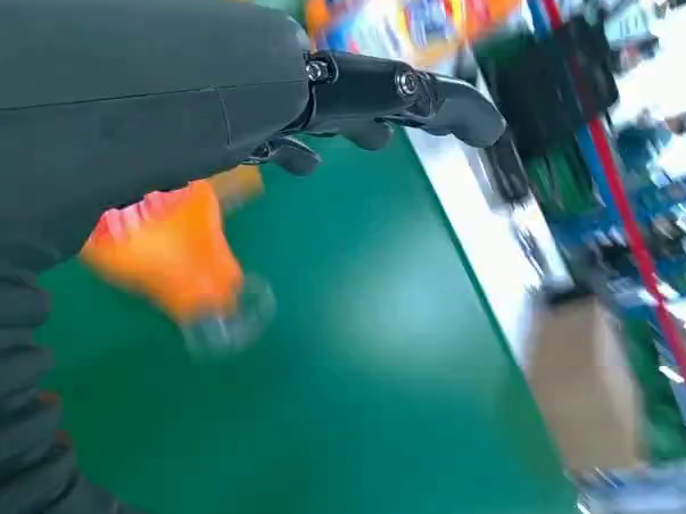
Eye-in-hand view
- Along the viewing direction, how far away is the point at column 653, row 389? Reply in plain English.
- The depth is 230.1 cm.
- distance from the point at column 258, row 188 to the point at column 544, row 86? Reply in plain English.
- About 158.8 cm, straight-line.
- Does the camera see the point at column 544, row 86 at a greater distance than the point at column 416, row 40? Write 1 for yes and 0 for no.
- 1
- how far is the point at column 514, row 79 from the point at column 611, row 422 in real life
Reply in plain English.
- Looks like 132.1 cm.
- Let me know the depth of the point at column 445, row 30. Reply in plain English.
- Roughly 44.0 cm from the viewpoint.
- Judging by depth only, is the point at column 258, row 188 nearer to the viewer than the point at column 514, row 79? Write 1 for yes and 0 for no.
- 1
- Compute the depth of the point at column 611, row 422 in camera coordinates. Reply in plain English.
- Depth: 71.6 cm.
